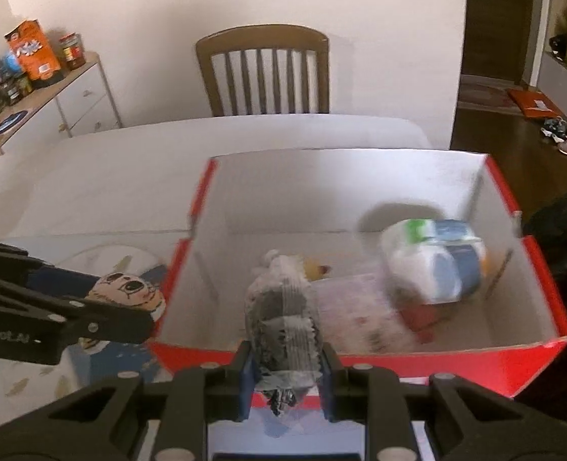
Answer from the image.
- The spot at pixel <407, 247> or the spot at pixel <376, 63>: which one is nearer the camera? Reply in plain English.
- That's the spot at pixel <407, 247>.
- So how far away from us is the spot at pixel <243, 35> in this picture? Roughly is fine. Reply in plain English.
- Looks like 1078 mm.
- which one closer to camera, the spot at pixel <560, 79> or the spot at pixel <222, 17>? Reply in plain English.
- Going with the spot at pixel <222, 17>.
- Given the spot at pixel <210, 48> and the spot at pixel <173, 319>, return the one farther from the camera. Reply in plain English.
- That's the spot at pixel <210, 48>.
- What's the straight distance from the spot at pixel <407, 247> over to the spot at pixel <376, 63>? Roughly is fine. Reply in plain English.
- roughly 1060 mm
